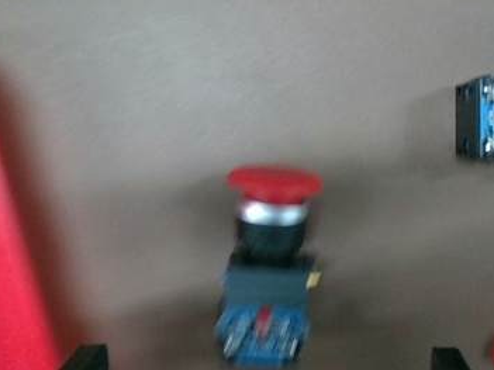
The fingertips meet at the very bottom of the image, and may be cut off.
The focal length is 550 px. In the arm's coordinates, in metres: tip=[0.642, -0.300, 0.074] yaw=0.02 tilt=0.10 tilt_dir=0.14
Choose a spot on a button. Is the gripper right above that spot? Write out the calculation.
Button: pixel (270, 266)
Going straight down, the gripper lands at: (265, 295)
Offset right in the picture ≈ 0.002 m
Offset up in the picture ≈ 0.011 m
Picture right, in the arm's axes = (cos(yaw), sin(yaw)) = (cos(0.02), sin(0.02)) = (1.000, 0.020)
Picture up, in the arm's axes = (-sin(yaw), cos(yaw)) = (-0.020, 1.000)
Move = offset right × picture right + offset up × picture up = 0.002 × (1.000, 0.020) + 0.011 × (-0.020, 1.000) = (0.002, 0.011) m
New position = tip + move = (0.642, -0.300) + (0.002, 0.011) = (0.644, -0.289) m
Length of the move = √(0.002² + 0.011²) = 0.011 m
Lined up (within 0.02 m)? 0.011 < 0.02, so yes
